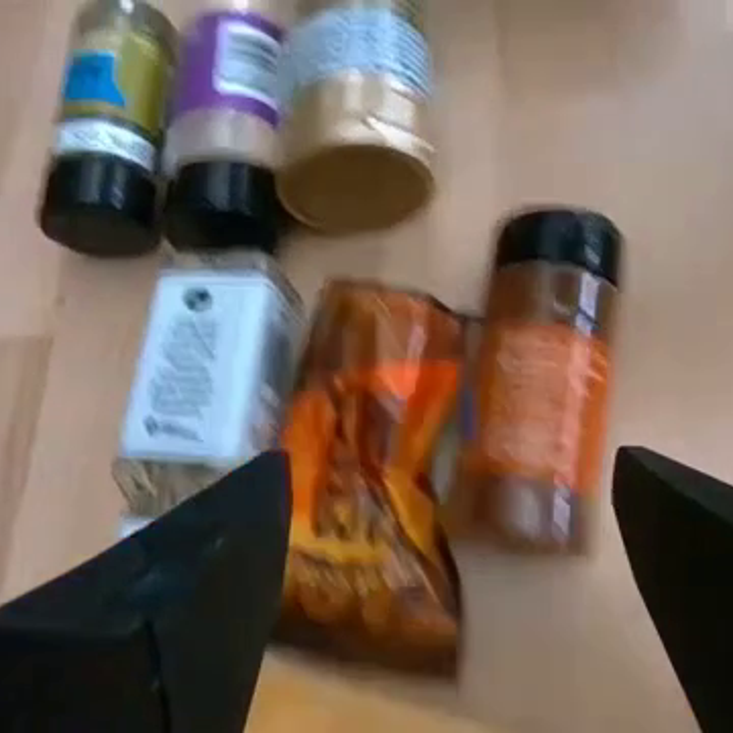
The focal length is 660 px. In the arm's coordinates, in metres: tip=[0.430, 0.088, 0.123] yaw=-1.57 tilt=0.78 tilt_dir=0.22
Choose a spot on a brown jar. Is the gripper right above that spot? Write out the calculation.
Brown jar: at (524, 499)
Spot straight below the gripper: (498, 560)
Error right in the image ≈ 0.010 m
Error up in the image ≈ 0.013 m
Image right, in the arm's axes = (cos(yaw), sin(yaw)) = (cos(-1.57), sin(-1.57)) = (0.001, -1.000)
Image up, in the arm's axes = (-sin(yaw), cos(yaw)) = (1.000, 0.001)
Move = error right · image right + error up · image up = 0.010 · (0.001, -1.000) + 0.013 · (1.000, 0.001) = (0.013, -0.010) m
Goal = tip + move = (0.430, 0.088) + (0.013, -0.010) = (0.443, 0.078) m
Distance to move = √(0.013² + (-0.010)²) = 0.016 m
Lined up (within 0.02 m)? 0.016 < 0.02, so yes
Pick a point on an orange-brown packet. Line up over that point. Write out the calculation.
Orange-brown packet: at (371, 589)
Spot straight below the gripper: (498, 560)
Error right in the image ≈ -0.039 m
Error up in the image ≈ -0.010 m
Image right, in the arm's axes = (cos(yaw), sin(yaw)) = (cos(-1.57), sin(-1.57)) = (0.001, -1.000)
Image up, in the arm's axes = (-sin(yaw), cos(yaw)) = (1.000, 0.001)
Move = error right · image right + error up · image up = -0.039 · (0.001, -1.000) + (-0.010) · (1.000, 0.001) = (-0.010, 0.039) m
Goal = tip + move = (0.430, 0.088) + (-0.010, 0.039) = (0.420, 0.127) m
Distance to move = √((-0.010)² + 0.039²) = 0.040 m
Lined up before the move (within 0.02 m)? 0.040 ≥ 0.02, so no
